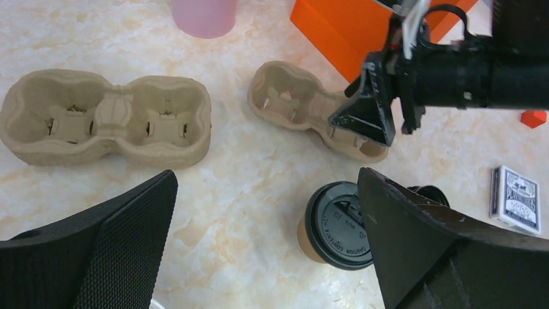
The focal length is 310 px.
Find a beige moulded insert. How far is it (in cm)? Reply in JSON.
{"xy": [73, 117], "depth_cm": 37.4}
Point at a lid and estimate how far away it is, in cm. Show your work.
Pixel: (337, 236)
Edge pixels: (326, 185), (344, 269)
Apparent span = sqrt((344 - 326)**2 + (269 - 185)**2) = 86 px
True span ~ 8.2 cm
Distance = focal length * true span / apparent span = 310 * 8.2 / 86 = 29.6 cm
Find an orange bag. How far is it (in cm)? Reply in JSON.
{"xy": [339, 19], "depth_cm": 48.1}
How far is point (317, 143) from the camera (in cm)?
46.3
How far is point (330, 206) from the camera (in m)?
0.317
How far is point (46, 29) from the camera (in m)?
0.460
